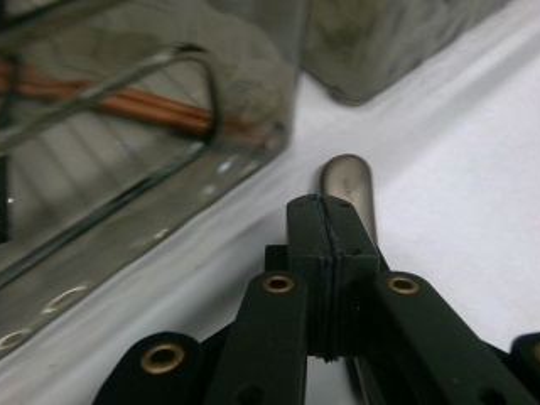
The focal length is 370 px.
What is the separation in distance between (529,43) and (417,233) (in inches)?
4.61

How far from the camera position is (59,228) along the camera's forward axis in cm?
11.9

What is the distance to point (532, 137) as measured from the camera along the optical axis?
0.453ft

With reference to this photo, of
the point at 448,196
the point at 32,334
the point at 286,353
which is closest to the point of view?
the point at 286,353

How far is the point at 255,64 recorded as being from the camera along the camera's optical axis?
0.087m

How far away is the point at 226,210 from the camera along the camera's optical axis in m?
0.123

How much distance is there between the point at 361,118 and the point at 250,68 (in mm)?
68

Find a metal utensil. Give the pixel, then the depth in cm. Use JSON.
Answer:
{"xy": [350, 179], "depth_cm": 11.0}

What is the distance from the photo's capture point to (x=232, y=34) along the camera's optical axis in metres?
0.074

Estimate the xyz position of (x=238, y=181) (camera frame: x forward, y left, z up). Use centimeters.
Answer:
(12.4, 1.0, 0.7)

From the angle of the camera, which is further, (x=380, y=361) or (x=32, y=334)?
(x=32, y=334)

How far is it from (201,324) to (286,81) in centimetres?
7.2

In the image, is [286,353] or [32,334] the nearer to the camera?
[286,353]

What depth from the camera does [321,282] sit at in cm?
7.4

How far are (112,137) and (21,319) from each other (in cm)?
6.6

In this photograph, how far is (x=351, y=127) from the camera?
0.456 ft

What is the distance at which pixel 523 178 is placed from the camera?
0.425ft

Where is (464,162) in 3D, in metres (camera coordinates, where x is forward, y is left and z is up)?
(0.132, -0.072, 0.015)
